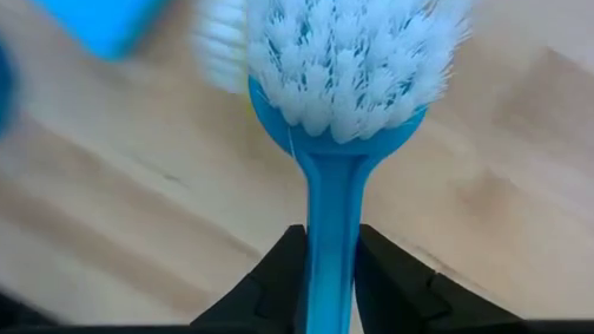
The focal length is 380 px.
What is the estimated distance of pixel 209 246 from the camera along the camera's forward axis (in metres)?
0.190

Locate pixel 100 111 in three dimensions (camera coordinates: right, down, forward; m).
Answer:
(-0.088, -0.025, 0.173)

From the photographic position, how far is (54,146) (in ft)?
0.616

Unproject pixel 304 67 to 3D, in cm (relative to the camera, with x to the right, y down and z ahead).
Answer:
(0.2, -2.0, 7.8)

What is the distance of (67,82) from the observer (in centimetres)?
17.0

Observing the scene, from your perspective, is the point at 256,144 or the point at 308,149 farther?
the point at 256,144

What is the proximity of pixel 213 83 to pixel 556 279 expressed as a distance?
6.22 inches

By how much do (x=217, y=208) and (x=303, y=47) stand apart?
0.116m

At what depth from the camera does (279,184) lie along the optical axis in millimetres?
165

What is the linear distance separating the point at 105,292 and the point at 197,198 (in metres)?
0.100

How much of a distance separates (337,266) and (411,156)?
0.234 ft

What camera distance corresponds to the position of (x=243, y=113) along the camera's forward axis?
0.155 metres

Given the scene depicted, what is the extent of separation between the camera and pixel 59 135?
7.26 inches

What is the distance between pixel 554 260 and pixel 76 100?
0.701 feet

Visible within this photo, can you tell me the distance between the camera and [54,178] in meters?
0.197

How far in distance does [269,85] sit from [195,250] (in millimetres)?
135

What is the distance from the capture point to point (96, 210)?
0.199 meters

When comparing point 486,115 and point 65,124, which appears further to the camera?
point 65,124

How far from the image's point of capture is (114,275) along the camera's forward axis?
21.7 centimetres

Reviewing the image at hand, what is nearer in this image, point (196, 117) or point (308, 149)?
point (308, 149)

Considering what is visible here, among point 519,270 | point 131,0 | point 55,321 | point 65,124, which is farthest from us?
point 55,321

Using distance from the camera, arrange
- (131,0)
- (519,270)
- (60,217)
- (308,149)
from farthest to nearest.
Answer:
(60,217), (519,270), (131,0), (308,149)

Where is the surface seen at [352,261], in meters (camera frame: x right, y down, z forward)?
(0.013, 0.023, 0.091)
